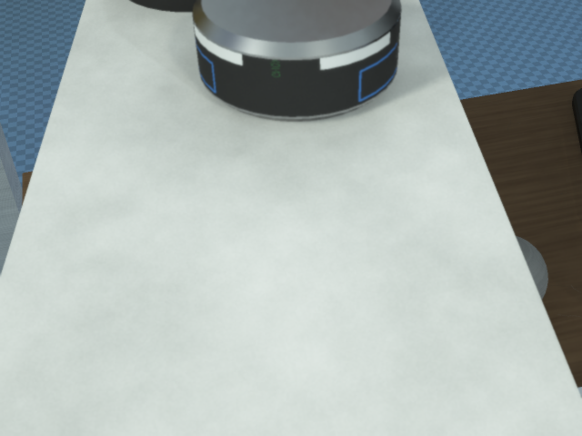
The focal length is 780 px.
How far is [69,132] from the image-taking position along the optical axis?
0.310 meters

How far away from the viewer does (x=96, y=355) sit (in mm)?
225

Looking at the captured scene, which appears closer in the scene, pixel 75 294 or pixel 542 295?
pixel 75 294

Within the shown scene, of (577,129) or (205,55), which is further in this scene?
(577,129)

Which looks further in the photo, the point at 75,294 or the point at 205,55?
the point at 205,55

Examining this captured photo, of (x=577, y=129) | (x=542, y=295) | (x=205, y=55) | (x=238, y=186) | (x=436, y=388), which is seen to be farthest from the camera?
(x=577, y=129)

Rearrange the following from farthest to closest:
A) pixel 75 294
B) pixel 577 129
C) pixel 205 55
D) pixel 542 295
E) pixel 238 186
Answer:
pixel 577 129 > pixel 542 295 > pixel 205 55 > pixel 238 186 > pixel 75 294

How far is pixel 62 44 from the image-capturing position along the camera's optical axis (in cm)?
279.3

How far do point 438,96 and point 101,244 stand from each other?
15.0 centimetres

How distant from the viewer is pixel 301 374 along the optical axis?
218 millimetres

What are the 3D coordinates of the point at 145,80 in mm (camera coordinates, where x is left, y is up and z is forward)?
(63, 60, 338)

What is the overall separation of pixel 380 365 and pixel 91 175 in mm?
133

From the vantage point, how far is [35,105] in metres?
2.491

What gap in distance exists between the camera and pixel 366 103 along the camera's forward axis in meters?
0.312

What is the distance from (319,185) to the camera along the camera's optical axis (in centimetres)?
28.0

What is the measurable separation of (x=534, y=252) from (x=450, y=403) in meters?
0.317

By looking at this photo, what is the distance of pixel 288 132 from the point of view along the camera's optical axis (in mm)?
306

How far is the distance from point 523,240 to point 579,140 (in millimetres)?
207

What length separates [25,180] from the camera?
660 millimetres

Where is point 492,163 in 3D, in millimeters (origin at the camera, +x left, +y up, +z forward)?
(-169, 45, 658)

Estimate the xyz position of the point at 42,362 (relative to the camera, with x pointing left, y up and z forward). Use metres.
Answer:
(0.071, -0.041, 0.223)

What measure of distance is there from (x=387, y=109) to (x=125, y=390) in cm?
16.0

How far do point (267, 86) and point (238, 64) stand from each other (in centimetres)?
1.4
